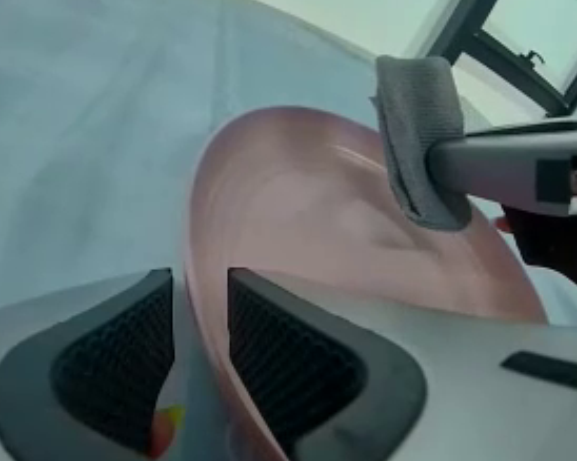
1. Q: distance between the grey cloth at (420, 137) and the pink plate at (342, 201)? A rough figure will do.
3 in.
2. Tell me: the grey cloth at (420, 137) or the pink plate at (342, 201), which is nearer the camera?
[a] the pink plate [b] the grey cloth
[b] the grey cloth
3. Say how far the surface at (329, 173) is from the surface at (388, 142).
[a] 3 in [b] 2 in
[b] 2 in
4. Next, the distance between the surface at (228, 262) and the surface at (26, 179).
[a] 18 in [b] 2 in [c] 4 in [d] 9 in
[c] 4 in
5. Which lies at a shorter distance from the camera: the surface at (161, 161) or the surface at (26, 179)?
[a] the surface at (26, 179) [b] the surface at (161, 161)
[a] the surface at (26, 179)
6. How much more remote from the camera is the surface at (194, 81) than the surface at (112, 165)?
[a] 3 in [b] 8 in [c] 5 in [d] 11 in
[a] 3 in
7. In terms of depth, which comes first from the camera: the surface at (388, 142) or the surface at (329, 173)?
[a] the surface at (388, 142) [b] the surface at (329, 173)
[a] the surface at (388, 142)
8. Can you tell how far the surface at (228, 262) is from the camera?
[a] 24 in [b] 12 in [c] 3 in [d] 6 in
[d] 6 in
